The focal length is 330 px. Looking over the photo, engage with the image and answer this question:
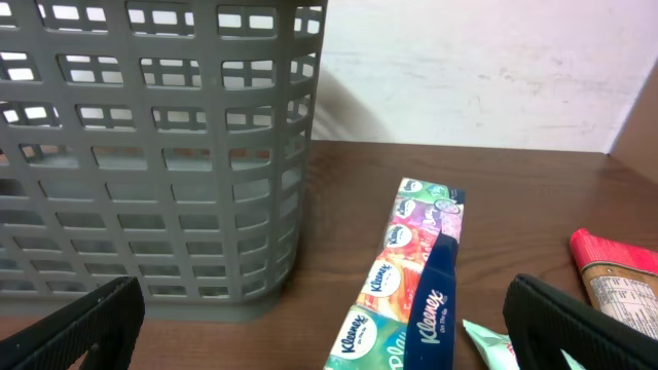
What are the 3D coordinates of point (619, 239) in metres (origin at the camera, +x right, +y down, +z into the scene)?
(0.361, 0.070, 0.407)

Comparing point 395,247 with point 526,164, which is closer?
point 395,247

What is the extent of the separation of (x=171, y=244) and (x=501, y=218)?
1.302 ft

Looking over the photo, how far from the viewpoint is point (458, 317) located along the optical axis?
0.298 metres

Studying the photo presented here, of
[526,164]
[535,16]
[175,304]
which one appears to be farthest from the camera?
[526,164]

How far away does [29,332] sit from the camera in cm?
6.3

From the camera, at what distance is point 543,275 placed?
1.136 ft

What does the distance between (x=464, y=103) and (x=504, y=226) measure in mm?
266

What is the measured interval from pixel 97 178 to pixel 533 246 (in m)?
0.430

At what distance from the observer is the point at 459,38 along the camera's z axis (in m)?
0.539

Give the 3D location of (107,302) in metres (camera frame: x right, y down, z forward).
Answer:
(-0.052, 0.028, 0.078)

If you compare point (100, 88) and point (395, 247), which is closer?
point (100, 88)

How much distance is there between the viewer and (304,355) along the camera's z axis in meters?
0.260

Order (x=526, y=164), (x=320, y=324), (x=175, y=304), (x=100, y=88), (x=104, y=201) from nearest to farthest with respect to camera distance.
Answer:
1. (x=100, y=88)
2. (x=104, y=201)
3. (x=175, y=304)
4. (x=320, y=324)
5. (x=526, y=164)

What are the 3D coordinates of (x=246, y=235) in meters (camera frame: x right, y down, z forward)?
(-0.051, 0.034, 0.213)

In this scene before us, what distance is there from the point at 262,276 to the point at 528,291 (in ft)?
0.642

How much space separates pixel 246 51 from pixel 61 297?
23.8 centimetres

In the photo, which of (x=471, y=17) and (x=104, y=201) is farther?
(x=471, y=17)

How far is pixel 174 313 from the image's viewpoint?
0.273 metres

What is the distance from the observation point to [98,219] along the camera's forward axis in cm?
20.1

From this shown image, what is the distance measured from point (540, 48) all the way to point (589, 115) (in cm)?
17.2

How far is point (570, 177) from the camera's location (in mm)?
548

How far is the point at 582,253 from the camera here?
349 mm
